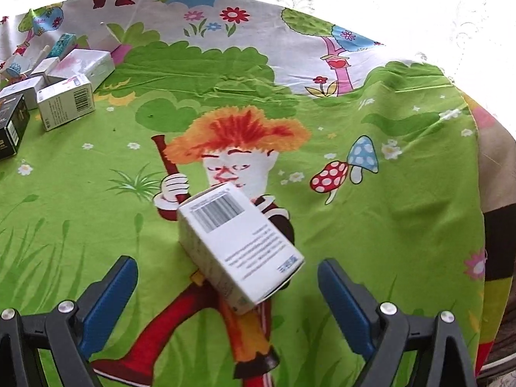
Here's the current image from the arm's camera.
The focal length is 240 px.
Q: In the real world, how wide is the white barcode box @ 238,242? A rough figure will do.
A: roughly 0.07 metres
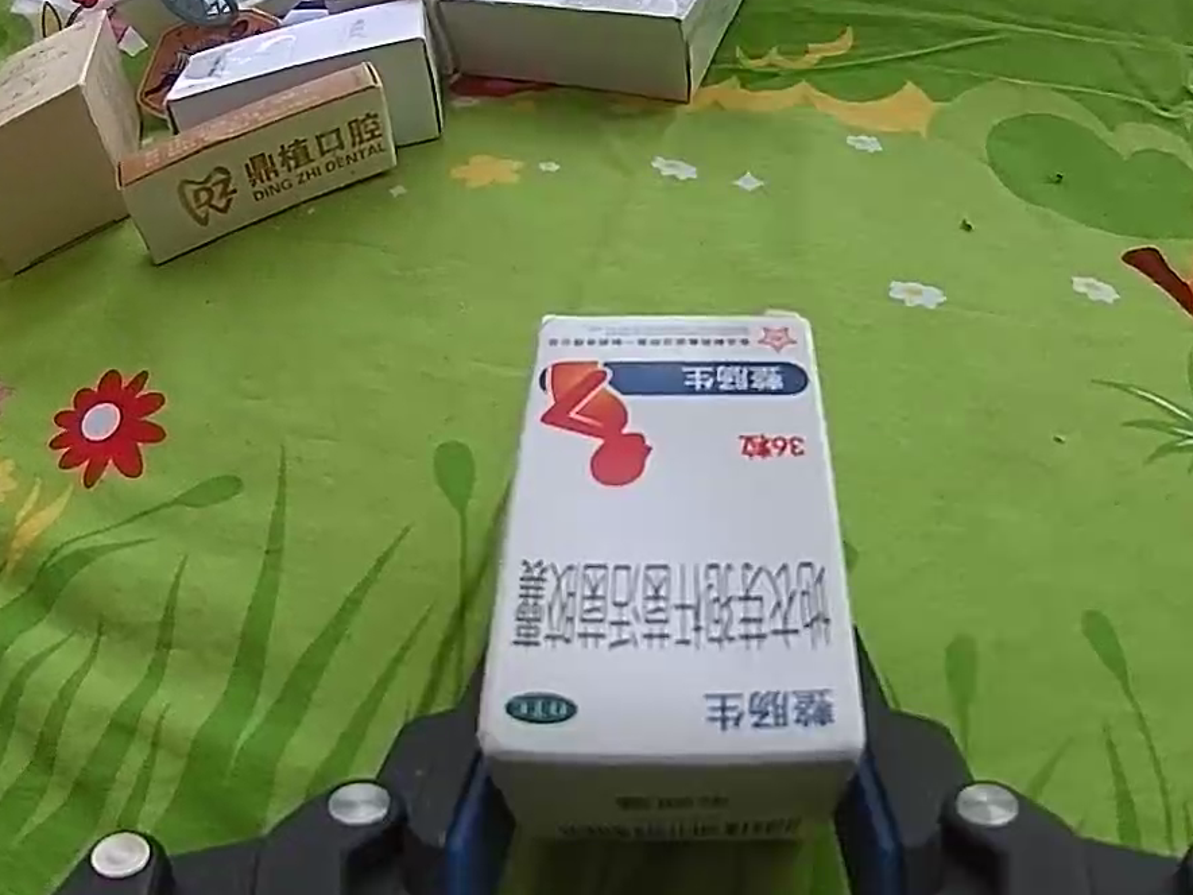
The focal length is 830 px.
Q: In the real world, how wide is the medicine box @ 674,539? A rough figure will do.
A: roughly 0.04 metres
